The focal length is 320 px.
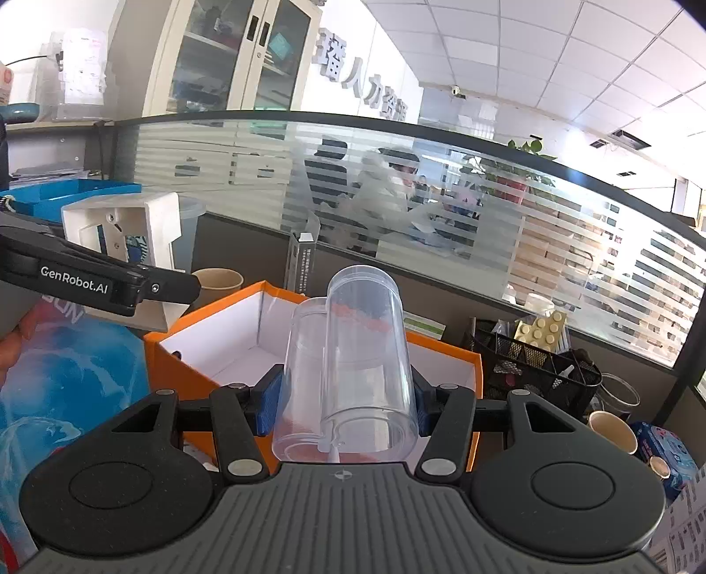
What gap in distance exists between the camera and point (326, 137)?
491mm

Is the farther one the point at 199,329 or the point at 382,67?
the point at 382,67

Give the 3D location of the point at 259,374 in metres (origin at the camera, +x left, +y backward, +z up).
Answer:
(0.102, -0.402, -0.104)

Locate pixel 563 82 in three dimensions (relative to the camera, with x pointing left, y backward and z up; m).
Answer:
(-2.401, -2.382, 2.259)

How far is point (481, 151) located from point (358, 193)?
7.82 inches

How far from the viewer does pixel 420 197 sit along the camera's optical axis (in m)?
0.46

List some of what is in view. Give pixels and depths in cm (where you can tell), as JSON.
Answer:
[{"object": "orange box", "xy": [220, 344], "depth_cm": 37.2}, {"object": "clear plastic jar", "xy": [349, 358]}]

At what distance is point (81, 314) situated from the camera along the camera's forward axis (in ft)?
1.31

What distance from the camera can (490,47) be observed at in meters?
2.34

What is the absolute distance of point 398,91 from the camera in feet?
11.28

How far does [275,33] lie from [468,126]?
4011mm

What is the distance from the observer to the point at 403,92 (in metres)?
3.60

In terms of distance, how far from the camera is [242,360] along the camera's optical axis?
41.8 cm

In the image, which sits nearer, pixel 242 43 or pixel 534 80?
pixel 242 43

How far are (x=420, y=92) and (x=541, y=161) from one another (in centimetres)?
476.0

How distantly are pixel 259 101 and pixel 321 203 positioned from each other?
932mm

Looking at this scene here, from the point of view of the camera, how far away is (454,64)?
3.06 m

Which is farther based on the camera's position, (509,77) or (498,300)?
(509,77)
